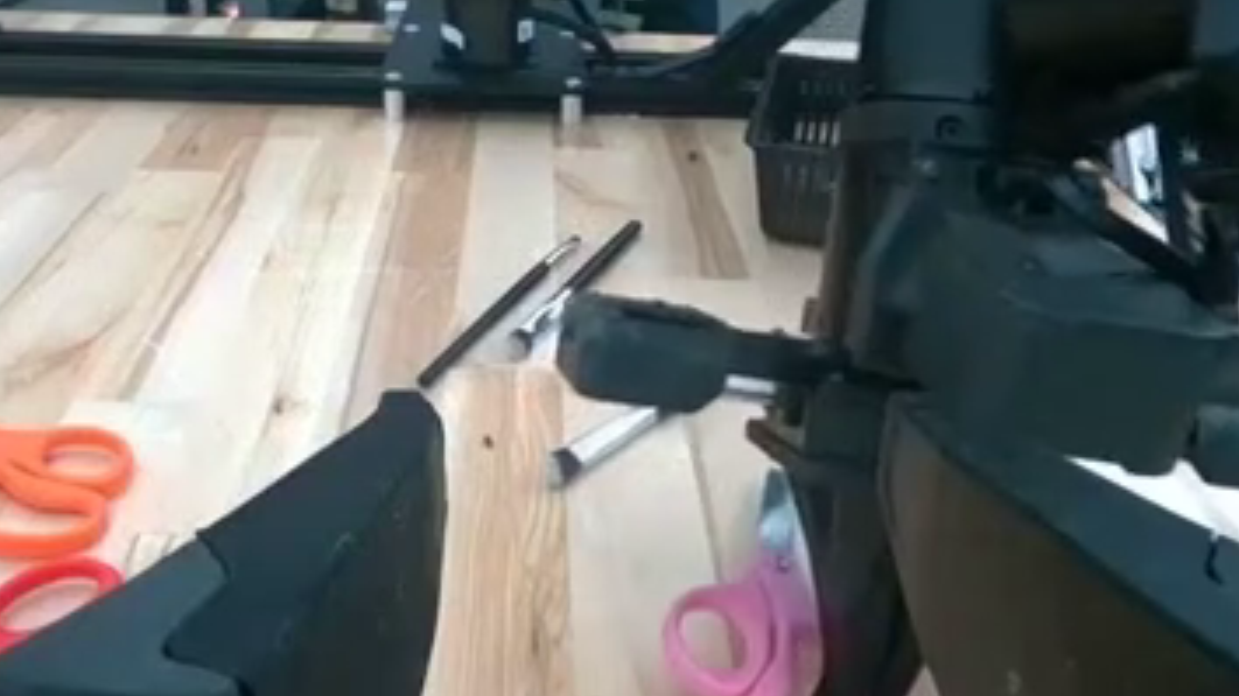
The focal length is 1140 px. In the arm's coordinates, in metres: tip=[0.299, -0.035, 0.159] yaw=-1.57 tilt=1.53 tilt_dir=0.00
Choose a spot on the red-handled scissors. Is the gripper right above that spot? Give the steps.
Red-handled scissors: at (8, 596)
Where the gripper would land: below the image
Offset right in the image ≈ -0.165 m
Offset up in the image ≈ 0.162 m
Image right, in the arm's axes = (cos(yaw), sin(yaw)) = (cos(-1.57), sin(-1.57)) = (0.001, -1.000)
Image up, in the arm's axes = (-sin(yaw), cos(yaw)) = (1.000, 0.001)
Move = offset right * image right + offset up * image up = -0.165 * (0.001, -1.000) + 0.162 * (1.000, 0.001) = (0.162, 0.165) m
New position = tip + move = (0.299, -0.035) + (0.162, 0.165) = (0.461, 0.130) m
Distance to move = sqrt(0.162^2 + 0.165^2) = 0.231 m
Lined up (within 0.02 m)? 0.231 >= 0.02, so no
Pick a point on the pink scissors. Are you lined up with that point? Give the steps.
Pink scissors: at (764, 603)
Where the gripper would land: below the image
Offset right in the image ≈ 0.046 m
Offset up in the image ≈ 0.154 m
Image right, in the arm's axes = (cos(yaw), sin(yaw)) = (cos(-1.57), sin(-1.57)) = (0.001, -1.000)
Image up, in the arm's axes = (-sin(yaw), cos(yaw)) = (1.000, 0.001)
Move = offset right * image right + offset up * image up = 0.046 * (0.001, -1.000) + 0.154 * (1.000, 0.001) = (0.154, -0.046) m
New position = tip + move = (0.299, -0.035) + (0.154, -0.046) = (0.453, -0.081) m
Distance to move = sqrt(0.154^2 + (-0.046)^2) = 0.161 m
Lined up (within 0.02 m)? 0.161 >= 0.02, so no
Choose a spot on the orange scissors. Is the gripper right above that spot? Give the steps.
Orange scissors: at (8, 459)
Where the gripper would land: below the image
Offset right in the image ≈ -0.189 m
Offset up in the image ≈ 0.217 m
Image right, in the arm's axes = (cos(yaw), sin(yaw)) = (cos(-1.57), sin(-1.57)) = (0.001, -1.000)
Image up, in the arm's axes = (-sin(yaw), cos(yaw)) = (1.000, 0.001)
Move = offset right * image right + offset up * image up = -0.189 * (0.001, -1.000) + 0.217 * (1.000, 0.001) = (0.217, 0.189) m
New position = tip + move = (0.299, -0.035) + (0.217, 0.189) = (0.516, 0.154) m
Distance to move = sqrt(0.217^2 + 0.189^2) = 0.288 m
Lined up (within 0.02 m)? 0.288 >= 0.02, so no
